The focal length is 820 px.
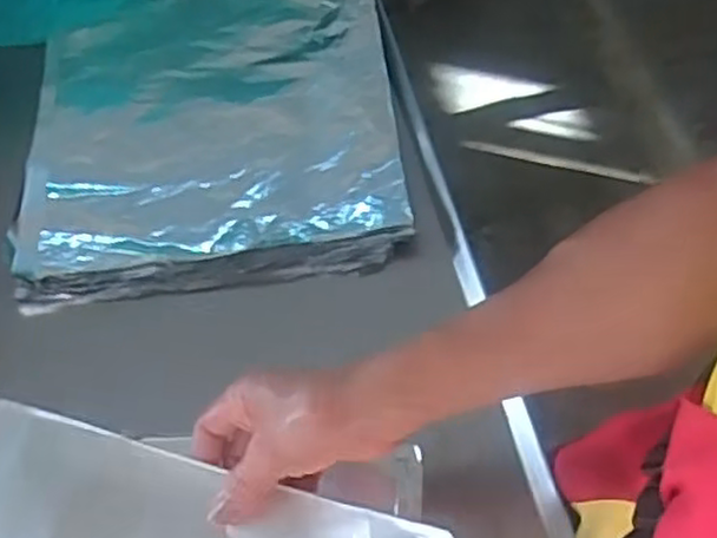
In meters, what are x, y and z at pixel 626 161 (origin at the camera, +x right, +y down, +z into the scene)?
(0.579, -0.233, 1.704)

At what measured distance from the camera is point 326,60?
0.779 meters

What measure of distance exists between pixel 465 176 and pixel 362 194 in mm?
1049

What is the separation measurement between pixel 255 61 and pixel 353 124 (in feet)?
0.427

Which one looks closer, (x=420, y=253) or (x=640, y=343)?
(x=640, y=343)

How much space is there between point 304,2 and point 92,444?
49.3 centimetres

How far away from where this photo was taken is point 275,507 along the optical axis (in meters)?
0.503

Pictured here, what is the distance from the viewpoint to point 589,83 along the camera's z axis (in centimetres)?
181.6

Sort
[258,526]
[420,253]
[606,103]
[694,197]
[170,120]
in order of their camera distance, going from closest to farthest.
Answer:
[694,197], [258,526], [420,253], [170,120], [606,103]

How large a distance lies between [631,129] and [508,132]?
27.3 cm

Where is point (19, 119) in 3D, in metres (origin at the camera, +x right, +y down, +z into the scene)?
(-0.303, -0.136, 0.757)

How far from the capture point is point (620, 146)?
172.7 centimetres

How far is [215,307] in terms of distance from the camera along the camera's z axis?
0.666 metres

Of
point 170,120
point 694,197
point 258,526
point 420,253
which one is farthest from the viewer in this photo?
point 170,120

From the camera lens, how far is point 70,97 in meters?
0.781

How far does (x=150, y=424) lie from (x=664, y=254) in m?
0.429

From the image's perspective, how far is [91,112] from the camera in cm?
76.9

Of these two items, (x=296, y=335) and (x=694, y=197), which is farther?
(x=296, y=335)

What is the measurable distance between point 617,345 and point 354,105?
1.302ft

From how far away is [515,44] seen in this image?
190.3 cm

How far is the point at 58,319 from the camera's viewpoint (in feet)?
2.207

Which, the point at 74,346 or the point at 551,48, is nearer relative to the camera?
the point at 74,346

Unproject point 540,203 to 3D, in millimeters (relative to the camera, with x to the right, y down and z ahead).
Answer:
(385, -139, 1677)
